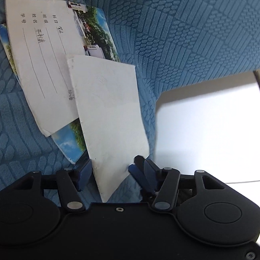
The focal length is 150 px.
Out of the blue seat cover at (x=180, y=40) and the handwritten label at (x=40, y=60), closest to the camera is the handwritten label.
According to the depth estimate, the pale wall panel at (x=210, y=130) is 0.389 meters from the camera.
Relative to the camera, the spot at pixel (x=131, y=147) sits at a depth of 0.256 meters.
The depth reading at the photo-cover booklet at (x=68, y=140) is 0.150 meters.
